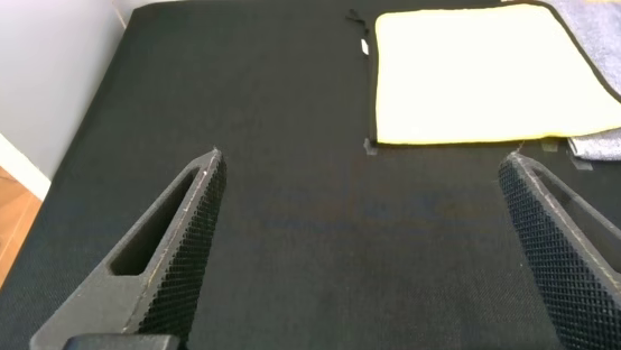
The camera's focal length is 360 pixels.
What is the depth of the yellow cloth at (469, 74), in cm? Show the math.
Physical size ≈ 29.7 cm
Edge pixels: (378, 80), (590, 67)
Size in the image = sqrt((590 - 378)^2 + (80 - 67)^2) = 212 px
Distance from the camera = focal length * physical size / size in the image = 360 * 29.7 / 212 = 50.4 cm
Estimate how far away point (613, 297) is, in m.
0.072
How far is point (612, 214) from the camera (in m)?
0.365
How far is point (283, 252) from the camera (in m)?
0.342
